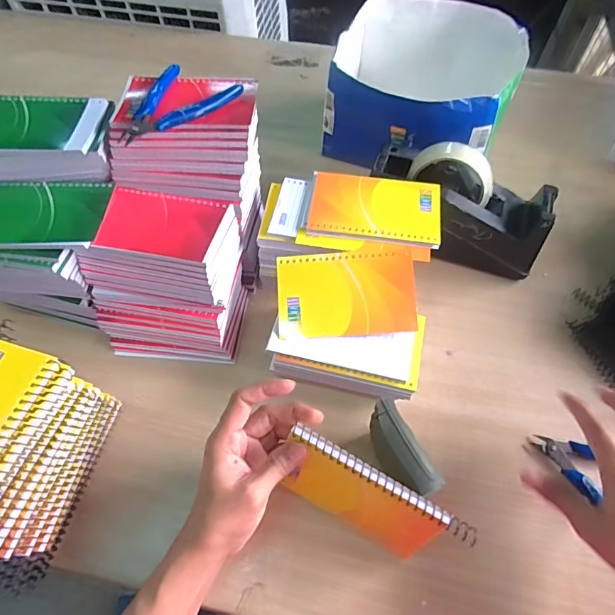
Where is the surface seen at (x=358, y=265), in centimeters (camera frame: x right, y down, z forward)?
(4.8, -4.0, 41.8)

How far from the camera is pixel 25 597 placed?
123.3cm

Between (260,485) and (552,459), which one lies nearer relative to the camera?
(260,485)

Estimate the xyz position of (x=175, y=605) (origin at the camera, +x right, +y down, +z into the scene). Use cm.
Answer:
(-9.1, 20.5, 30.1)

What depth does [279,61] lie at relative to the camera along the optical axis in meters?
0.77

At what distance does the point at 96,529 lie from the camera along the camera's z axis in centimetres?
38.6

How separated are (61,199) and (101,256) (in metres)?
0.08

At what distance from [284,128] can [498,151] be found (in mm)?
315

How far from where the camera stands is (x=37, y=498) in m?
0.33

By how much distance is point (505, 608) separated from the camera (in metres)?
0.35

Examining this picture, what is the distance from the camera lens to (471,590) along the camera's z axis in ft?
1.16

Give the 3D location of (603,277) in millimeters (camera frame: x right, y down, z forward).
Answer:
(348, -36, 515)

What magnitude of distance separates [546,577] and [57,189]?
1.823 ft

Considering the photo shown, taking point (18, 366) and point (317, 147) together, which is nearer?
point (18, 366)

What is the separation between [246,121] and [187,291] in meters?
0.17

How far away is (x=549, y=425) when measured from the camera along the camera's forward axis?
42.0 centimetres

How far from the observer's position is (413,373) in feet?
1.29

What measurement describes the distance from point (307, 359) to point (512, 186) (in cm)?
34.2

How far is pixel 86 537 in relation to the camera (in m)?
0.38

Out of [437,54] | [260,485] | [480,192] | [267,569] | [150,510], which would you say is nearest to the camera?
[260,485]

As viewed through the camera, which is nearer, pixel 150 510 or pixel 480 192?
pixel 150 510

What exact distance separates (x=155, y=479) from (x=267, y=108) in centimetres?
55.8

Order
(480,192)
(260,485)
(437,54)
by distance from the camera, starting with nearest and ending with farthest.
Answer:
(260,485), (480,192), (437,54)
